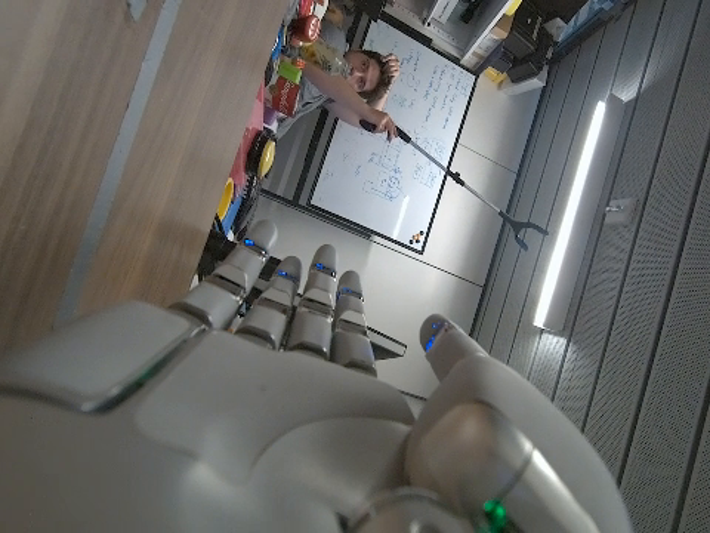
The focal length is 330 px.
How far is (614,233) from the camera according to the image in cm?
156.3

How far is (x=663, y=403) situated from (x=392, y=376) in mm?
1522

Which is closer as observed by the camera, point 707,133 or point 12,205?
point 12,205

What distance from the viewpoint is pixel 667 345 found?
119.5cm

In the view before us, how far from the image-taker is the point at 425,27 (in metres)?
2.147

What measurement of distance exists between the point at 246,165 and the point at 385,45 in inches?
71.10

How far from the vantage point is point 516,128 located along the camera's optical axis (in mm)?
2510

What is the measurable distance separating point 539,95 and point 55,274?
310.7cm

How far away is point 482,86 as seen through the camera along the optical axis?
2.449 metres

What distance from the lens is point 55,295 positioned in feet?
0.685

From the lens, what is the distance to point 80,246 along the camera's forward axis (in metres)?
0.217

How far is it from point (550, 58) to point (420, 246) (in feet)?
5.831

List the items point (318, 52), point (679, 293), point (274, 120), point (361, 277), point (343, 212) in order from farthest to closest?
point (361, 277)
point (343, 212)
point (679, 293)
point (318, 52)
point (274, 120)

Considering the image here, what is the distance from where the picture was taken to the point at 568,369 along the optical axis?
61.87 inches

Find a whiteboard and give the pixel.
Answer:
(382, 145)

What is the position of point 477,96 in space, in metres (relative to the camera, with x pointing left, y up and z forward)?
(-0.922, 1.173, 2.444)

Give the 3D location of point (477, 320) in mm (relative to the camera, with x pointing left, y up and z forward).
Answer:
(-921, -377, 2404)

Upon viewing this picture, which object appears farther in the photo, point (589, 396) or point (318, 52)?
point (589, 396)
